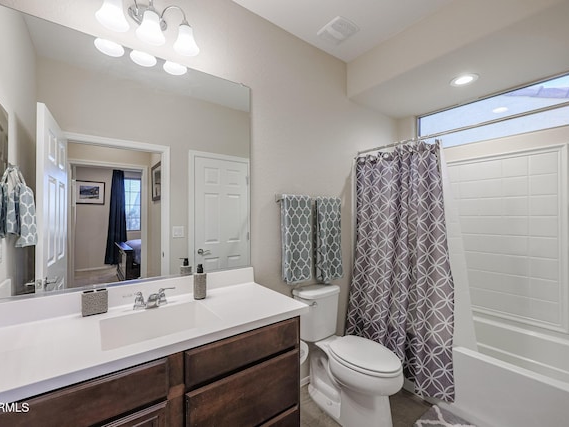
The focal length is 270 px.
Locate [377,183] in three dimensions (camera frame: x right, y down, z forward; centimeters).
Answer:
(73, -24, 212)

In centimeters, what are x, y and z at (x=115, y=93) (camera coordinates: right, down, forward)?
(-83, -59, 127)

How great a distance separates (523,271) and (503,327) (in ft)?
1.50

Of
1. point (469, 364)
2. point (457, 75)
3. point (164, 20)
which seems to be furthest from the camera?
point (457, 75)

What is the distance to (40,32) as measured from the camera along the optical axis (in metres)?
1.10

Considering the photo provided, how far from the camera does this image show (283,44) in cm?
189

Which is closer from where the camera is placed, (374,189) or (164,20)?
(164,20)

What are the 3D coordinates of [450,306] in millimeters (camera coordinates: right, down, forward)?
(1036, 583, 1698)

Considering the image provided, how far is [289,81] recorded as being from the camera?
1.91m

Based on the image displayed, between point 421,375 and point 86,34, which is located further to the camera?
point 421,375

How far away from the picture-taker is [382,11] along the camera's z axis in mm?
1722

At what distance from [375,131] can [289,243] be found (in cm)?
148

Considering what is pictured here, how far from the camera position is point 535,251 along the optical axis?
6.52 ft

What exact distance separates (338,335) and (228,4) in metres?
2.51

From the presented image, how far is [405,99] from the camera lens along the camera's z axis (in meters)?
2.30

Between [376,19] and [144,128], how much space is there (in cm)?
164

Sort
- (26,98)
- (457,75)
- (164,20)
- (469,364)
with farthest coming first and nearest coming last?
1. (457,75)
2. (469,364)
3. (164,20)
4. (26,98)

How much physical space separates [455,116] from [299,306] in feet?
7.57

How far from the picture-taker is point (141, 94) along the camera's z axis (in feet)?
4.40

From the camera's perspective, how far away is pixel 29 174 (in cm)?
106

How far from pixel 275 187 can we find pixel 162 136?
2.50ft

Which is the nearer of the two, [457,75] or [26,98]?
[26,98]

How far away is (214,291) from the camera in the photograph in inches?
58.0
